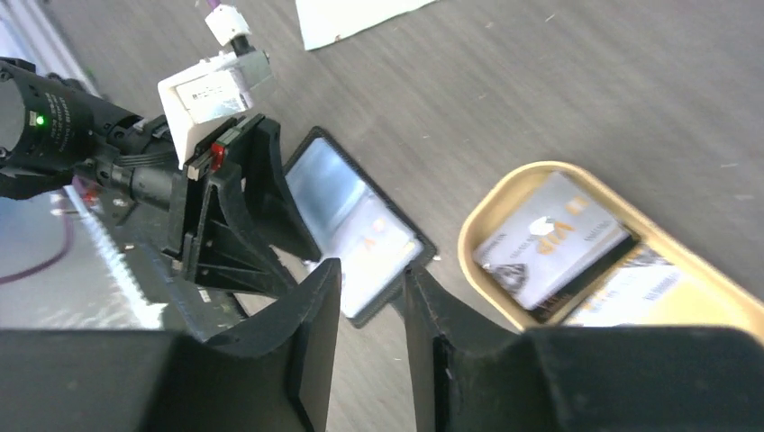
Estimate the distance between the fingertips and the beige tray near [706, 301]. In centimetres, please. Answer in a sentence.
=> Measured from the fingertips, the beige tray is 23.2 cm away.
